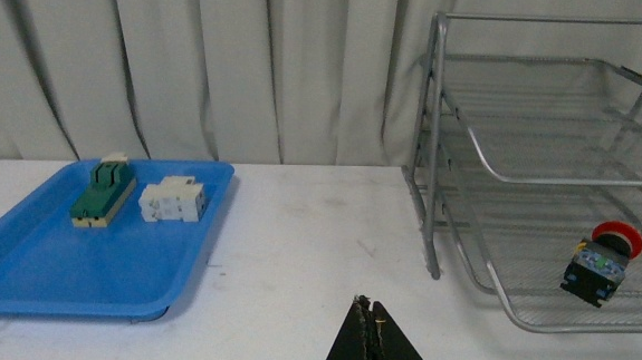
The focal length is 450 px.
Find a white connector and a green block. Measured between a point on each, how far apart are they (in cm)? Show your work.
White connector: at (171, 198), depth ≈ 58.8 cm
Green block: at (103, 192), depth ≈ 61.0 cm
Difference across the image ≈ 10.2 cm
Depth difference = 61.0 - 58.8 = 2.2 cm
Total distance = √(difference across the image² + depth difference²) = √(10.2² + 2.2²) = 10.4 cm
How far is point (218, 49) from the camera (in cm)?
62.8
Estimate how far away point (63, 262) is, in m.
0.528
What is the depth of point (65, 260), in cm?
53.2
